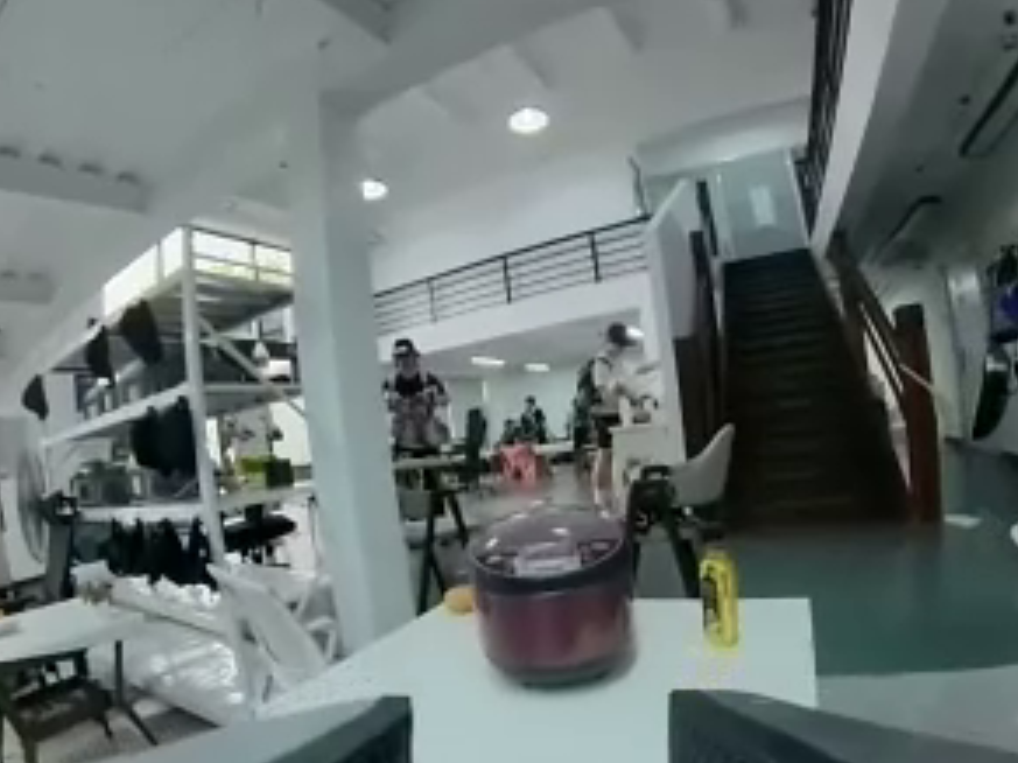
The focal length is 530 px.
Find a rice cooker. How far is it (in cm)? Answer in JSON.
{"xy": [554, 603], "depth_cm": 67.1}
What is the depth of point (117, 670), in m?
1.621
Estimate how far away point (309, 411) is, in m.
1.963
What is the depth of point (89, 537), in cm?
207.4
